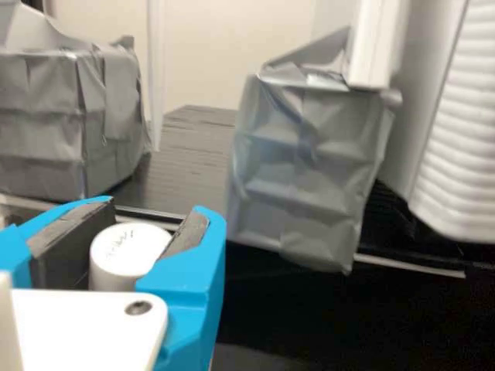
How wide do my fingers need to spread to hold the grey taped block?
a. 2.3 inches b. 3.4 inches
b
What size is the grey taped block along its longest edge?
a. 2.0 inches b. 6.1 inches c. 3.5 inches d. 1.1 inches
b
